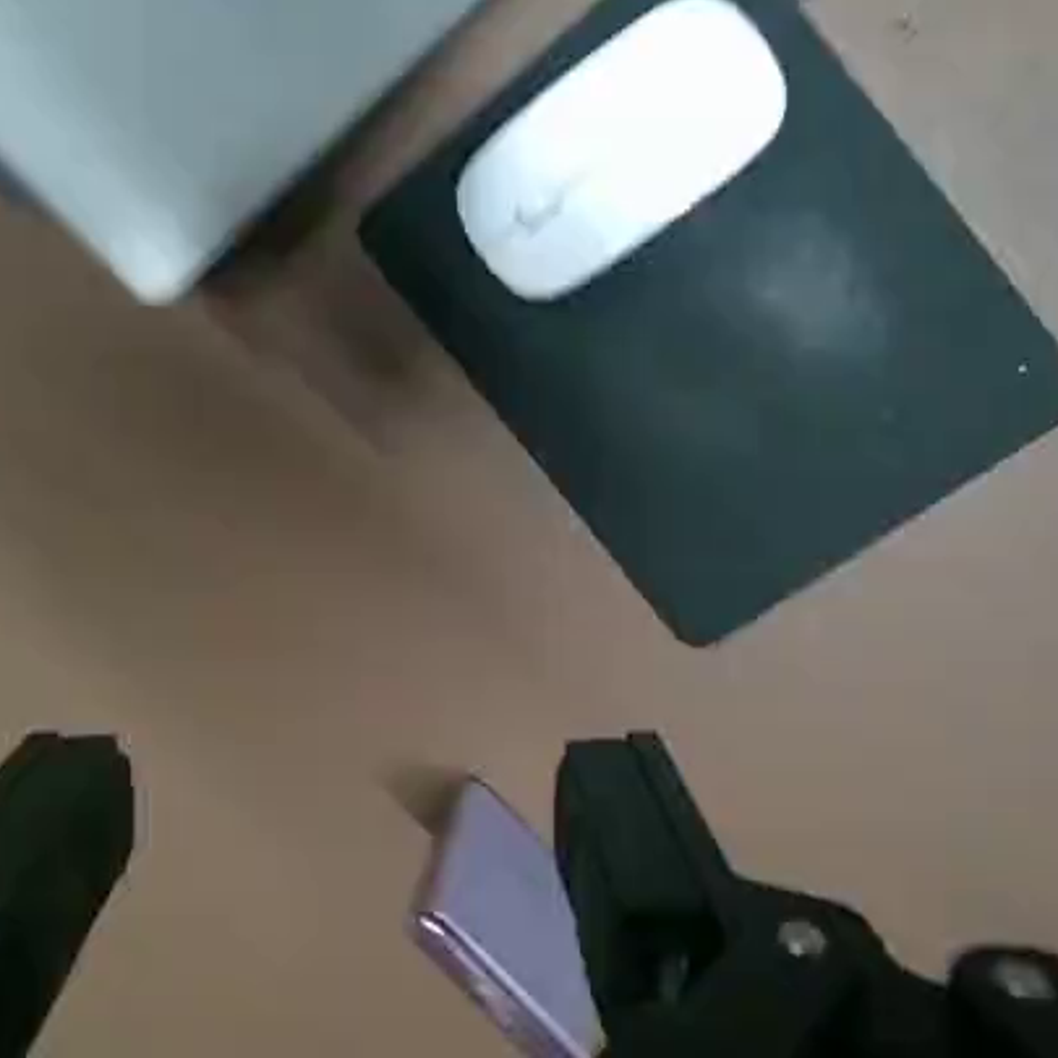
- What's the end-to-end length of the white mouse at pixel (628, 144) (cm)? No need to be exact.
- It measures roughly 11cm.
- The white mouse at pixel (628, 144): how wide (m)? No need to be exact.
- Just about 0.06m.
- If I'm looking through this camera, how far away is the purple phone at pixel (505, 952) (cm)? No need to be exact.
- Depth: 34cm.
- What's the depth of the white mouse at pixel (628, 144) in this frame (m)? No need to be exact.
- Somewhere near 0.32m.
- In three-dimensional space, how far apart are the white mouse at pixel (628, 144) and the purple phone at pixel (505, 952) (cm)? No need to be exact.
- About 27cm, straight-line.
